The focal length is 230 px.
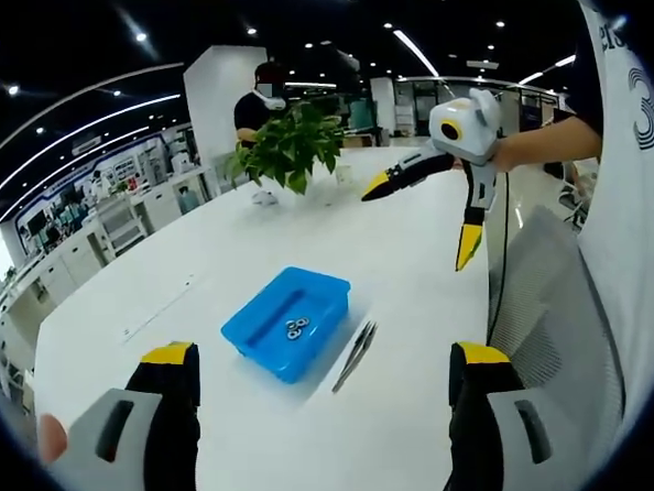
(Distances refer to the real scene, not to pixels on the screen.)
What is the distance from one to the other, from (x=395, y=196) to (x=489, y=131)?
57.1cm

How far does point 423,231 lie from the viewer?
21.03 inches

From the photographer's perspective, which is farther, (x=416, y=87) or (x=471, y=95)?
(x=416, y=87)

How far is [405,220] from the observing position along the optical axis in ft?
1.946

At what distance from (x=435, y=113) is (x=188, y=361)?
0.298m

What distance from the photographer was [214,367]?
0.287 metres

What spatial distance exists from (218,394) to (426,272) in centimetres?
40.3

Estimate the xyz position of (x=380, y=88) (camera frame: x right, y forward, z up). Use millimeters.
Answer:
(1491, 5250, 4314)

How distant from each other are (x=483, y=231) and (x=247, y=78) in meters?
3.895

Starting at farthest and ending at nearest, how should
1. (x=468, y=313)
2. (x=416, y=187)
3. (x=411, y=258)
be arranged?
(x=416, y=187), (x=411, y=258), (x=468, y=313)

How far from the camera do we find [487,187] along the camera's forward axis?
0.690 ft

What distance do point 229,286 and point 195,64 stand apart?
4.124 m

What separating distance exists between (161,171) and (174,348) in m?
3.655

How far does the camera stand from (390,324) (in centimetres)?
32.5

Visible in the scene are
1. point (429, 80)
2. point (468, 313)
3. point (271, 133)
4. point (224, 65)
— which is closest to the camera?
point (468, 313)

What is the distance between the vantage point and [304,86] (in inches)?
192.28

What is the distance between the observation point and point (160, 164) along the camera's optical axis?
262.0 centimetres

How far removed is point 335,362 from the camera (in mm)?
282

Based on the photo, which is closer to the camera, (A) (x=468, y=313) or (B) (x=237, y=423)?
(B) (x=237, y=423)

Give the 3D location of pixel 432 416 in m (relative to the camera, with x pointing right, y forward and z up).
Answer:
(0.119, 0.190, -0.193)

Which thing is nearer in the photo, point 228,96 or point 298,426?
point 298,426

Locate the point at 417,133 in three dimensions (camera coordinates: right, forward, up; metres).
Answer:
(2.544, 5.616, 3.104)

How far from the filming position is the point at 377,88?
17.294 feet
